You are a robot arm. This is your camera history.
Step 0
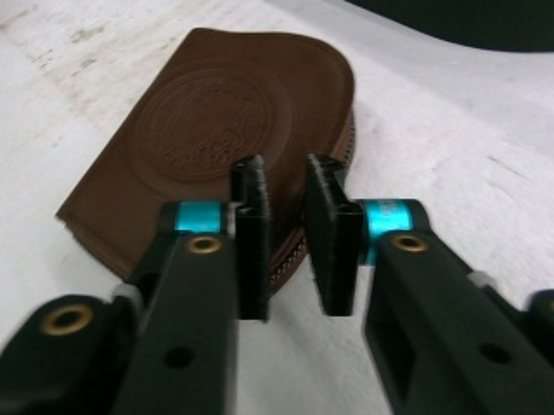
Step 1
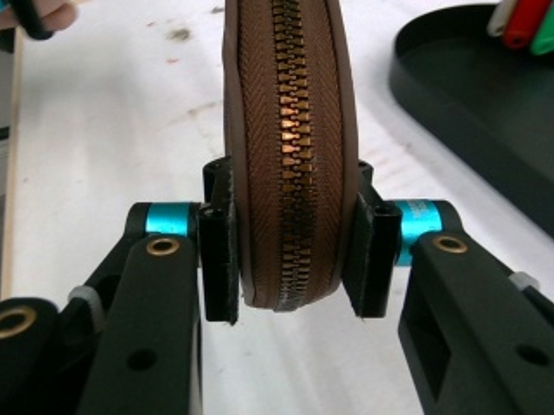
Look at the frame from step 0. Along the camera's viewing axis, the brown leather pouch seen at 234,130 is thirteen centimetres out.
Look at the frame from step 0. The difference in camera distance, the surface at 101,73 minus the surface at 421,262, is thirteen centimetres.
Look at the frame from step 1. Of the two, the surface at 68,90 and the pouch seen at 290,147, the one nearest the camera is the pouch seen at 290,147.
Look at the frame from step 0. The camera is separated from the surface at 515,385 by four centimetres.
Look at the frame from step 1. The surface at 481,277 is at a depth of seven centimetres.
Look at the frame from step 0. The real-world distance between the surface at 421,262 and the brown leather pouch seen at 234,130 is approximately nine centimetres.
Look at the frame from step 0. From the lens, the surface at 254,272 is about eight centimetres away.
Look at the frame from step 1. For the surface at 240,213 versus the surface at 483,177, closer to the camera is the surface at 240,213.
